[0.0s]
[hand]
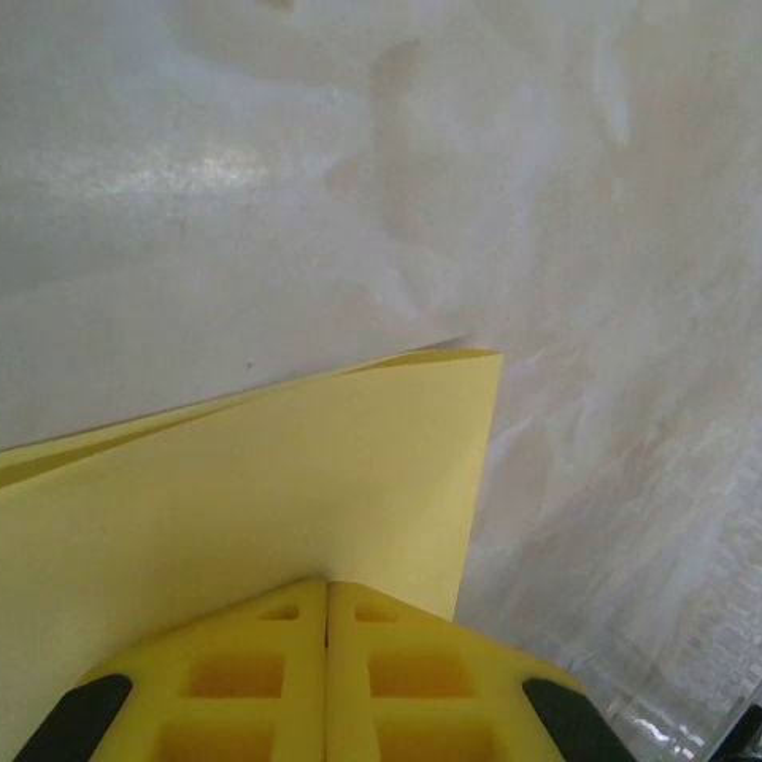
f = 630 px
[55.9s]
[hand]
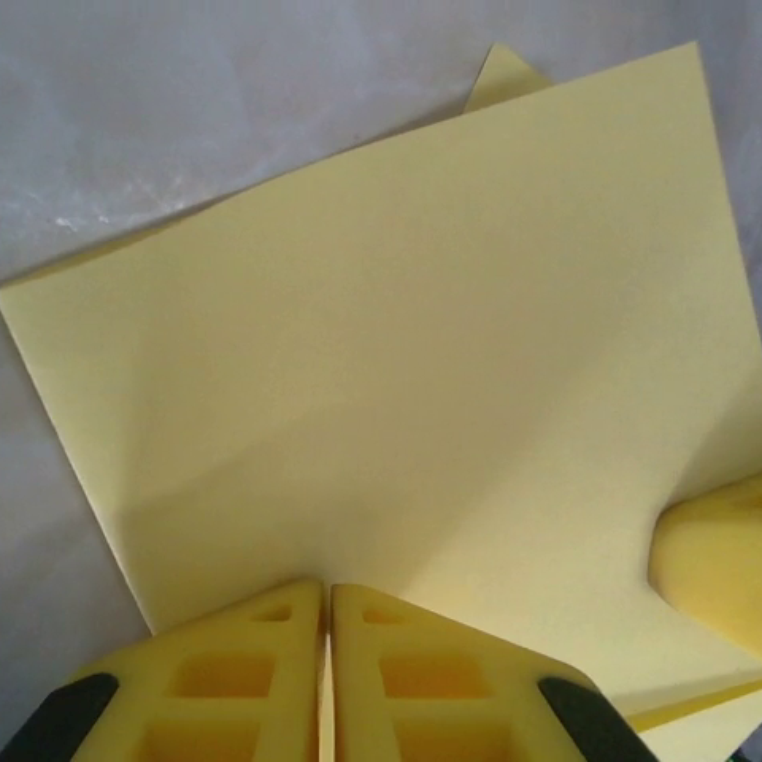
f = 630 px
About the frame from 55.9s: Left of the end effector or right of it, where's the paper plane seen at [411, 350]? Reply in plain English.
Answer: Aligning the TCP with the paper plane seen at [411, 350] requires a shift to the right.
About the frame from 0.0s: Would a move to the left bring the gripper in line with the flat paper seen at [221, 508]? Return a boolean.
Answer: True
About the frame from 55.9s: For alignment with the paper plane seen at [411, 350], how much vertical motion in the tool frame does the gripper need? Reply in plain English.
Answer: In the gripper frame, the vertical correction needed to align with the paper plane seen at [411, 350] is 4.0 cm up.
